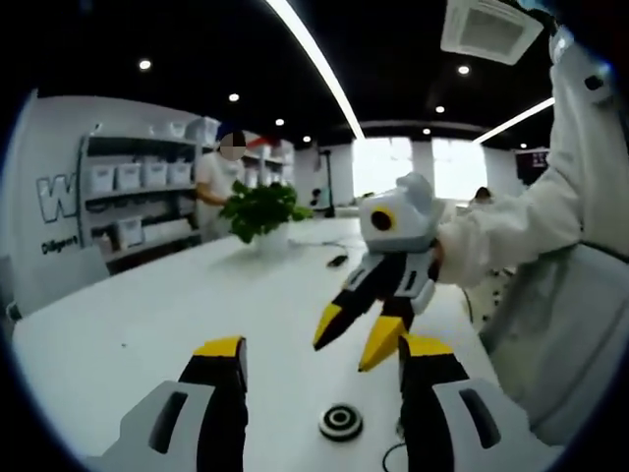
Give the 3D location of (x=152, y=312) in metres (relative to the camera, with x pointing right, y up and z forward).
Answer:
(-0.390, -0.165, 0.354)

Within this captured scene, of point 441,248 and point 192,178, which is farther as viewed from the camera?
point 192,178

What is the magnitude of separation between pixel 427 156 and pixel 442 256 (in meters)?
5.333

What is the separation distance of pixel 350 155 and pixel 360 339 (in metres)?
5.282

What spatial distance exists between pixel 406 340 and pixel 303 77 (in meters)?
3.622

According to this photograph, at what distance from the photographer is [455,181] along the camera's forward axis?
428.8 cm

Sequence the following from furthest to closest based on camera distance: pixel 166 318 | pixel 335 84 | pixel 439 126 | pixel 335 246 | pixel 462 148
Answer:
1. pixel 462 148
2. pixel 439 126
3. pixel 335 84
4. pixel 335 246
5. pixel 166 318

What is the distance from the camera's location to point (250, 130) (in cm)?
357.3

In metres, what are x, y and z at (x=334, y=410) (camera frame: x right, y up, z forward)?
(0.015, -0.165, 0.155)

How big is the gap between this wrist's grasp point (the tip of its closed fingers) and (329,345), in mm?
198

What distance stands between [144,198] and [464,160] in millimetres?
6412

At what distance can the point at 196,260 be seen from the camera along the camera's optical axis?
79.0cm

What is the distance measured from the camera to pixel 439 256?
0.702 ft

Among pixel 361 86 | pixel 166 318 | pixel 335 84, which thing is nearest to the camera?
pixel 166 318

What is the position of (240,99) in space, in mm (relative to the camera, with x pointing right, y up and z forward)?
(-1408, 2537, 2917)

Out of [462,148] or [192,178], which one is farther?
[462,148]

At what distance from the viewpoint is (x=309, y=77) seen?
255.4 cm

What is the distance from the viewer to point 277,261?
730 millimetres

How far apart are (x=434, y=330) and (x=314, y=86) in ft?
12.560

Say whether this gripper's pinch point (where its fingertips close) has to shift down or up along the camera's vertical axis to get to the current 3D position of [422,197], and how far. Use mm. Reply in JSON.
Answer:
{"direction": "up", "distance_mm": 104}

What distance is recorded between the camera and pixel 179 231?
2107 millimetres

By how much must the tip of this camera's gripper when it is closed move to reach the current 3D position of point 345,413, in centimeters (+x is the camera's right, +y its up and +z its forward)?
(2.2, -10.7, 3.4)

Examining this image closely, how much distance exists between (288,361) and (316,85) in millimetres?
3814

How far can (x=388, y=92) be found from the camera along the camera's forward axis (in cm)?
301.3

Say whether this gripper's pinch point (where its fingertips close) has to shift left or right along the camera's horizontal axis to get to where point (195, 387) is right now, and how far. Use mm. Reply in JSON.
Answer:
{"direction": "left", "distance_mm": 50}

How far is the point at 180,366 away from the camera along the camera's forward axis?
0.712 feet

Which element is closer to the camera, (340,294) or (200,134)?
(340,294)
